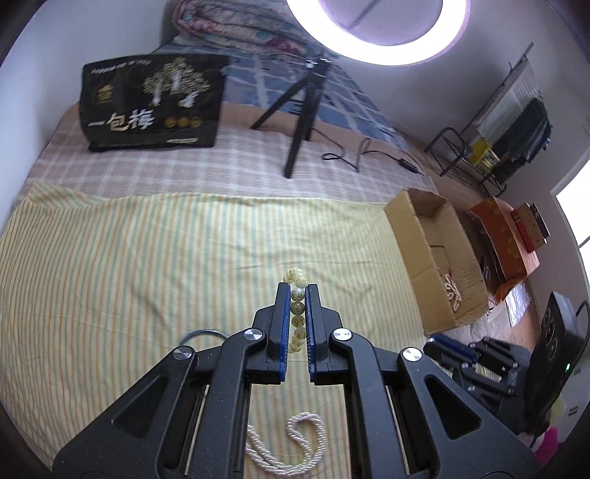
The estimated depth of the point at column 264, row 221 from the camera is 296 millimetres.
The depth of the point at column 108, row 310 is 162 millimetres.
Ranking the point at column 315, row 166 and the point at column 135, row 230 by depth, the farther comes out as the point at column 315, row 166.
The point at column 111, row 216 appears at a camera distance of 208 millimetres.
